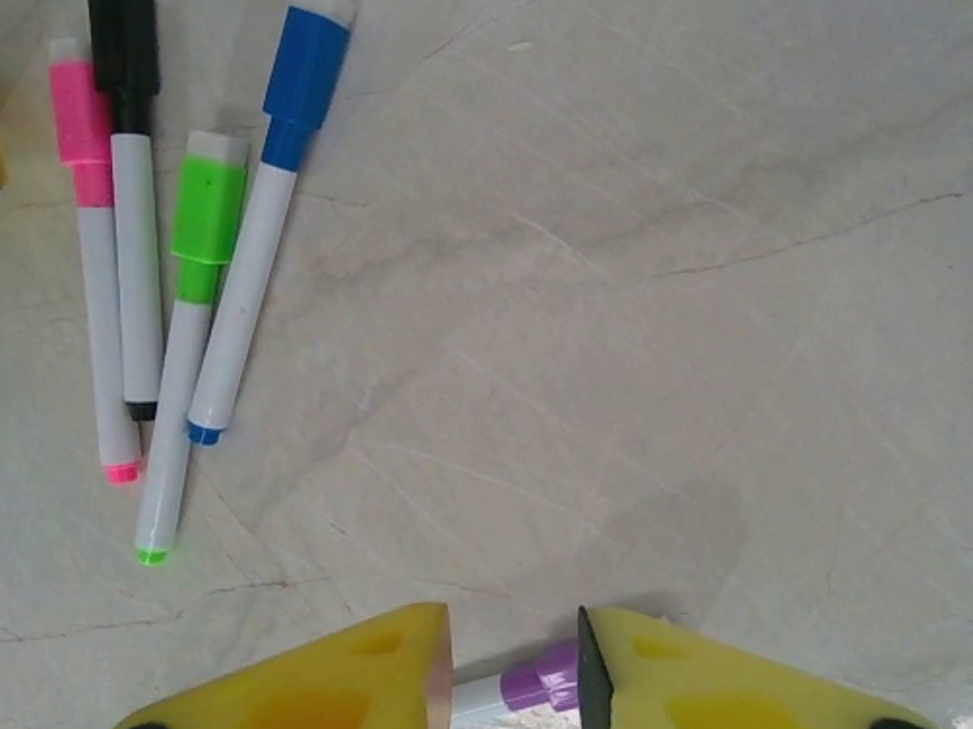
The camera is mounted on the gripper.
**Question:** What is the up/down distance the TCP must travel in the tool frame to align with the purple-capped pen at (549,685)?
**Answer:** 7.2cm down

